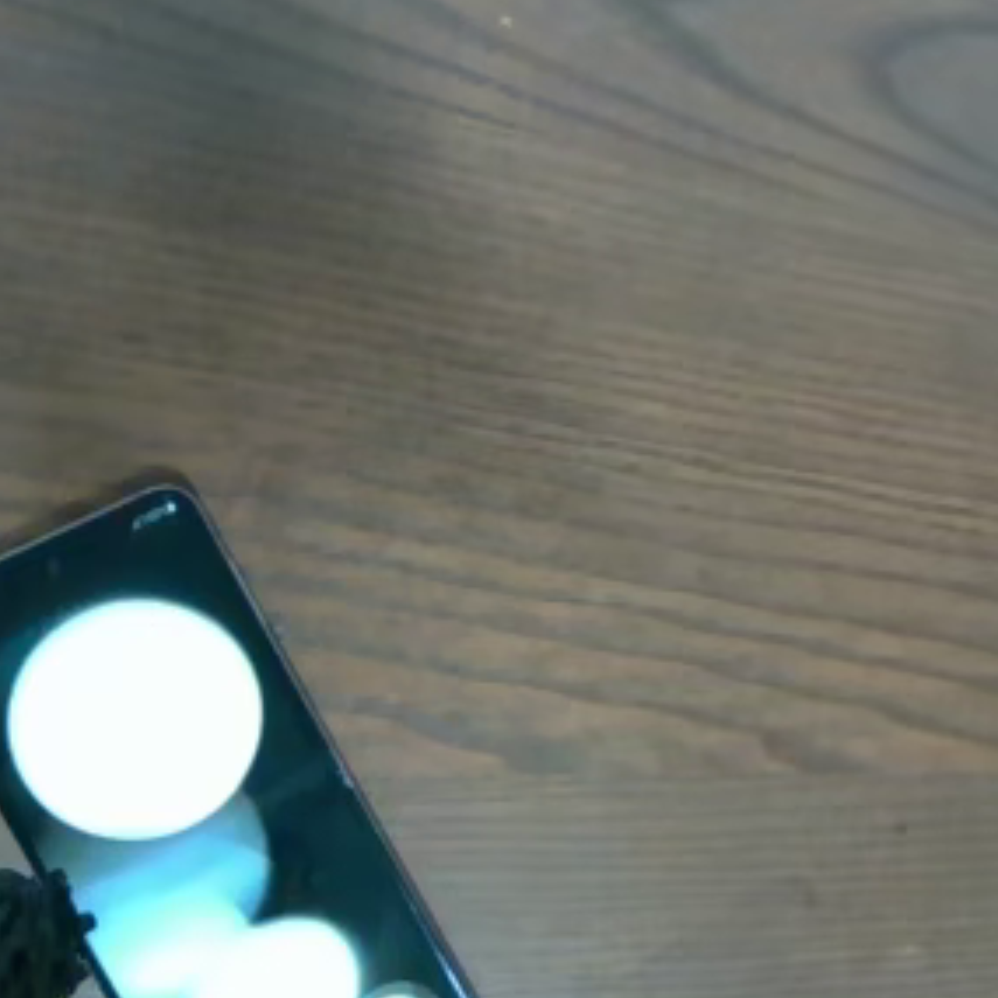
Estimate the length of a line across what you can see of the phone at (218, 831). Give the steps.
Real size ≈ 6.5 cm
Endpoints: (81, 908), (341, 763)
Size in pixels = sqrt((341 - 81)^2 + (908 - 763)^2) = 298 px
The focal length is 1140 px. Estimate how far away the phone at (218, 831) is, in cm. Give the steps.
Distance from the camera = focal length * real size / size in pixels = 1140 * 6.5 / 298 = 24.9 cm
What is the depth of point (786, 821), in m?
0.333
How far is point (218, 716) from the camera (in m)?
0.271
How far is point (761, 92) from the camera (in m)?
0.382
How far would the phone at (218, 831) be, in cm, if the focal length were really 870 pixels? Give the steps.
Distance from the camera = focal length * real size / size in pixels = 870 * 6.5 / 298 = 19.0 cm
